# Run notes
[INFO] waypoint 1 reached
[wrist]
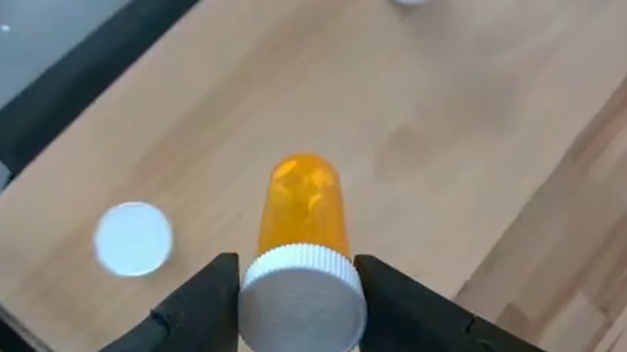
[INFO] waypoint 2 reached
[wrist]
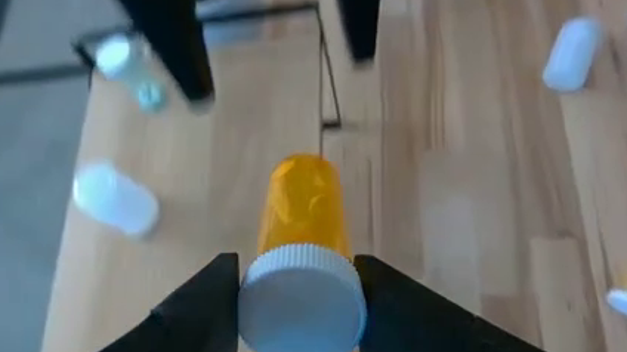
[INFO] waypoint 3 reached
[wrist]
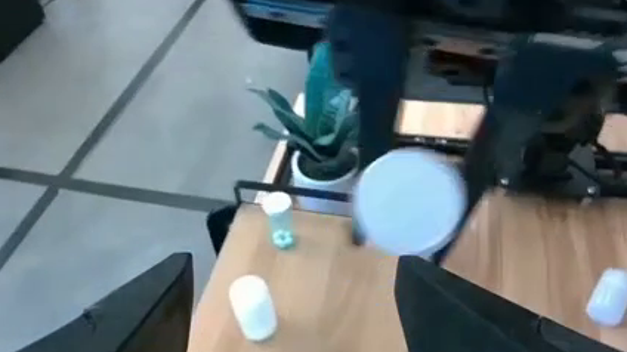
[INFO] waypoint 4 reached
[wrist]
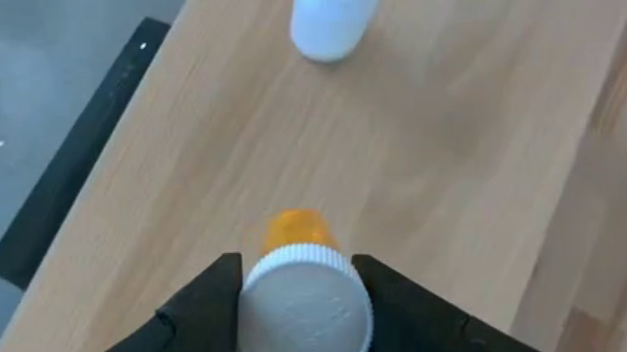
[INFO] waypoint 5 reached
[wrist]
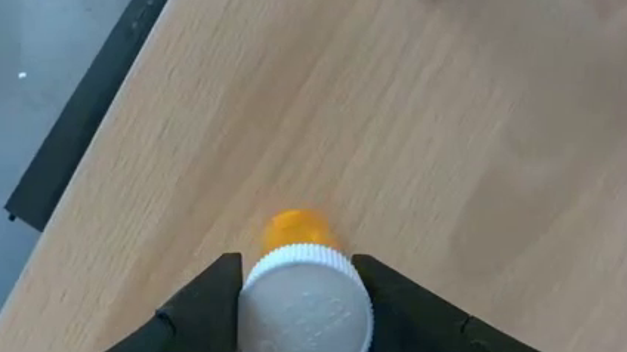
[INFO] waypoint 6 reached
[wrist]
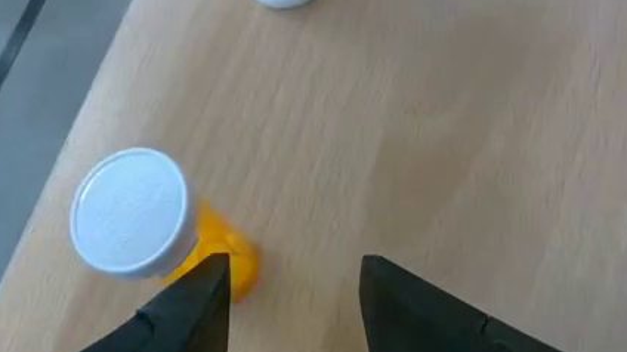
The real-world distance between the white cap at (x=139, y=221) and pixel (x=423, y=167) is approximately 8.8 centimetres.
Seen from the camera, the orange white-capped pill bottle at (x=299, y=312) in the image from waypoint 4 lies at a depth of 8.6 centimetres.
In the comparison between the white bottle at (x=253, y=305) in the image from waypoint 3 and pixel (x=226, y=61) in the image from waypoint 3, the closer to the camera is the white bottle at (x=253, y=305) in the image from waypoint 3.
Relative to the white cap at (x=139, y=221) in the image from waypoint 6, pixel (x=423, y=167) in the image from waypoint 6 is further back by 5.8 centimetres.
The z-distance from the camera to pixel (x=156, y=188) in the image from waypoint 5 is 14.8 centimetres.
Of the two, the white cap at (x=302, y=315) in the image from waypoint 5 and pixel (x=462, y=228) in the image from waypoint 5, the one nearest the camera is the white cap at (x=302, y=315) in the image from waypoint 5.
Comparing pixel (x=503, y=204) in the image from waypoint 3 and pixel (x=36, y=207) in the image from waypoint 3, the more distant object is pixel (x=36, y=207) in the image from waypoint 3.
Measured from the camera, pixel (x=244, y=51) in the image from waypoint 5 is 15.3 centimetres away.
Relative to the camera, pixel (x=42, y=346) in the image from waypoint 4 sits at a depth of 18.6 centimetres.
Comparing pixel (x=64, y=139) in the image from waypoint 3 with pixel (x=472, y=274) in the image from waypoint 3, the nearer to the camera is pixel (x=472, y=274) in the image from waypoint 3.
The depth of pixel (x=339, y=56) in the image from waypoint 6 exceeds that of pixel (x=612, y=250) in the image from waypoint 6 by 3.6 centimetres.
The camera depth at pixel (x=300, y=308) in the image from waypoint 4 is 8.6 centimetres.
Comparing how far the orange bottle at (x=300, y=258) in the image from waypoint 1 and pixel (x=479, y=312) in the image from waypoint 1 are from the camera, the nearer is the orange bottle at (x=300, y=258) in the image from waypoint 1.
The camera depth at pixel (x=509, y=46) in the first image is 27.9 centimetres.
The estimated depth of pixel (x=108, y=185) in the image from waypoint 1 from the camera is 21.7 centimetres.
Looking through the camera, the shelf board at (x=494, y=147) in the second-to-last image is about 15.7 centimetres away.
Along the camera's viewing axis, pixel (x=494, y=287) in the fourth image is 21.5 centimetres out.
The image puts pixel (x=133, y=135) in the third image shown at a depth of 226.2 centimetres.
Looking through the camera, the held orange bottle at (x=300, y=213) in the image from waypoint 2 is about 10.9 centimetres away.
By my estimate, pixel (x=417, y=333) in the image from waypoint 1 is 7.5 centimetres from the camera.
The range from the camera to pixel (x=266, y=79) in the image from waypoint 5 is 15.3 centimetres.
